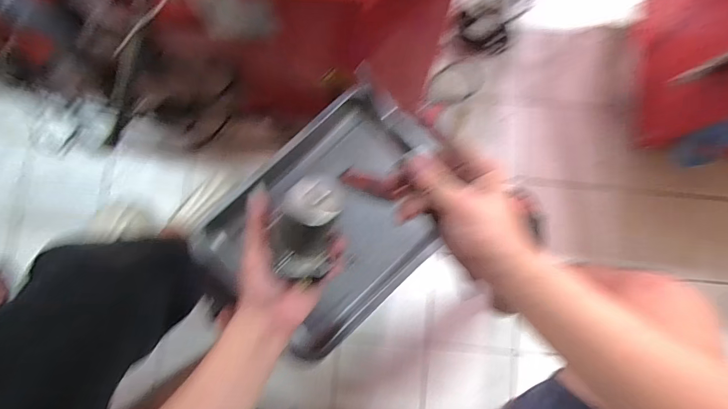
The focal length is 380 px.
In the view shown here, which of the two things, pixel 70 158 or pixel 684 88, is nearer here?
pixel 684 88

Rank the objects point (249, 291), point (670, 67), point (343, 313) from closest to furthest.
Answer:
1. point (249, 291)
2. point (343, 313)
3. point (670, 67)

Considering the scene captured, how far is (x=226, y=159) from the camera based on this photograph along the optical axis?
3.047 ft

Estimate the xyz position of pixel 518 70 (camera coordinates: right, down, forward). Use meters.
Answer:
(0.388, -0.336, 0.940)

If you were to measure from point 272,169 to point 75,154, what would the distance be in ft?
2.128

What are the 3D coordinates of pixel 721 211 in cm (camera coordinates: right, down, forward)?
(83.1, 1.6, 87.3)

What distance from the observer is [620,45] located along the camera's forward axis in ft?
2.964

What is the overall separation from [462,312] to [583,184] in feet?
1.354

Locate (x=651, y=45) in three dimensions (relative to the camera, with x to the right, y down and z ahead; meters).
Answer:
(0.625, -0.346, 0.815)

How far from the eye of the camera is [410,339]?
84.8 centimetres

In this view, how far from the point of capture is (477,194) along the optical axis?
0.986 ft

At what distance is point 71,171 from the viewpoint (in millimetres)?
918

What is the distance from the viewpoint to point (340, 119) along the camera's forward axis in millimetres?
630

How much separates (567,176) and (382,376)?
2.063 feet

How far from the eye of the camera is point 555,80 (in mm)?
931

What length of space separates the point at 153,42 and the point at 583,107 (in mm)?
989

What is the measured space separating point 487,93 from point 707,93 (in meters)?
0.449

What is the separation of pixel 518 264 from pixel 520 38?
0.843 metres

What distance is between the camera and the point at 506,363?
33.09 inches

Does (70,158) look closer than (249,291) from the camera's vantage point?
No

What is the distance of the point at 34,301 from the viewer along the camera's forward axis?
35.8 cm

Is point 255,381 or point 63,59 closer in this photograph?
point 255,381

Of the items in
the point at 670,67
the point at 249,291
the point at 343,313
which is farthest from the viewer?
the point at 670,67
